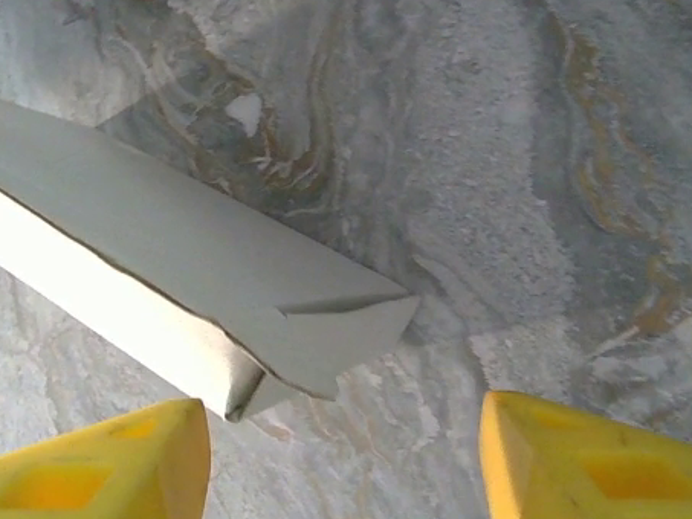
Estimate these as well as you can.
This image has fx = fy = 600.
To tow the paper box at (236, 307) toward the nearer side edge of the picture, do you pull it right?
No

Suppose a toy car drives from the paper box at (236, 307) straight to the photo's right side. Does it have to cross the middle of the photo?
Yes

